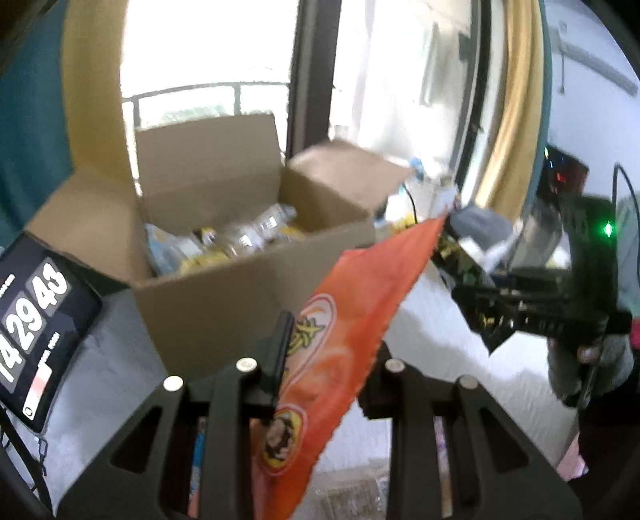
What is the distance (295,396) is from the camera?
0.223ft

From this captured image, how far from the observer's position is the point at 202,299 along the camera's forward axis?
0.189m

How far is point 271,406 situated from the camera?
65 mm

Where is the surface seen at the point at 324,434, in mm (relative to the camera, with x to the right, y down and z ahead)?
(2, 47, 53)

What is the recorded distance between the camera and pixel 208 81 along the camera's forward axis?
1.032 meters

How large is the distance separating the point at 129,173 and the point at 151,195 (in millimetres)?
59

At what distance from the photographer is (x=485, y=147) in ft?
2.524

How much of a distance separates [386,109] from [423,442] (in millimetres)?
2488

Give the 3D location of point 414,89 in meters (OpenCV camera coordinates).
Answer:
(0.709, -1.244, 1.380)

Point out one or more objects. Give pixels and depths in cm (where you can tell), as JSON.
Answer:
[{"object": "clock screen", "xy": [36, 320]}, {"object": "open cardboard box", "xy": [240, 288], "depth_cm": 20.7}, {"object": "black pouch", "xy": [489, 331], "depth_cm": 16.7}, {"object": "orange snack bag", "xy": [344, 332], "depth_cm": 7.4}]

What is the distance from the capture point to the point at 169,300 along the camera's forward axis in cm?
17.3

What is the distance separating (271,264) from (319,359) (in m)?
0.153

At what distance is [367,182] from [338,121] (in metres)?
2.039

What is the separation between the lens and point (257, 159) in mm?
410

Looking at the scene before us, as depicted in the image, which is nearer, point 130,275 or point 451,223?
point 130,275

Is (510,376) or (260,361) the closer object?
(260,361)

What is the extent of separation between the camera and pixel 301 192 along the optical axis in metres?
0.415

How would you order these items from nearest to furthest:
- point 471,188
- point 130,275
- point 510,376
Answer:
point 130,275 < point 510,376 < point 471,188
